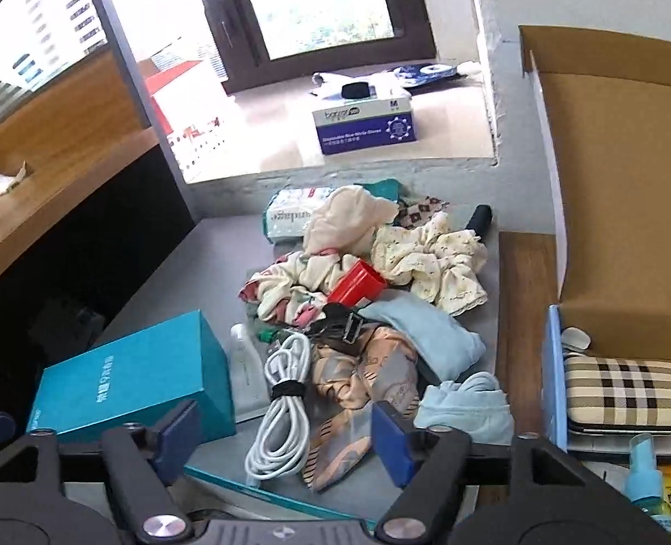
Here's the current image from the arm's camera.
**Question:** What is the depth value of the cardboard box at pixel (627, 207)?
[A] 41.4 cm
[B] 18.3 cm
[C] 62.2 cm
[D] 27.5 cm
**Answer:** D

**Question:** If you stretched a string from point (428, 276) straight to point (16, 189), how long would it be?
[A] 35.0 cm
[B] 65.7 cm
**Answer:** B

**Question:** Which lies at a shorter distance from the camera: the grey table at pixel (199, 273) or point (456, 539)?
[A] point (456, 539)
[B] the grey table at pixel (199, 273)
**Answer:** A

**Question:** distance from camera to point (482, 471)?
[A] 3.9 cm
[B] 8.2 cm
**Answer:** B

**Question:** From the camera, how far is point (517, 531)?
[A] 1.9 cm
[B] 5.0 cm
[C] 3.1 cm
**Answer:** B

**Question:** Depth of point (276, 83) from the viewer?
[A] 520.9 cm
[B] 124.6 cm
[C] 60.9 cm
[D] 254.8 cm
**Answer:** B

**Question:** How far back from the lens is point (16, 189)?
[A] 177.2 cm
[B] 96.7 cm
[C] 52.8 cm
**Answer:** C

